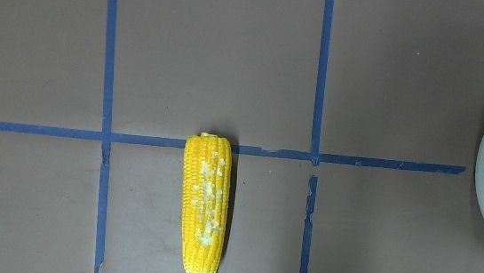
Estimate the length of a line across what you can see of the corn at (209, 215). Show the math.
Actual size ≈ 4.8 cm
Edge pixels: (182, 214), (226, 217)
Size in the image = √((226 − 182)² + (217 − 214)²) = 44 px
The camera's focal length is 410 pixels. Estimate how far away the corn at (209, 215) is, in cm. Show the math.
Distance from the camera = focal length × actual size / size in the image = 410 × 4.8 / 44 = 44.7 cm
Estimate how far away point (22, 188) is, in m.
0.46
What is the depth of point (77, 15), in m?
0.45
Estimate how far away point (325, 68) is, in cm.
47.1
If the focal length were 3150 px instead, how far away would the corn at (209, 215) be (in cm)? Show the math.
Distance from the camera = focal length × actual size / size in the image = 3150 × 4.8 / 44 = 343.6 cm
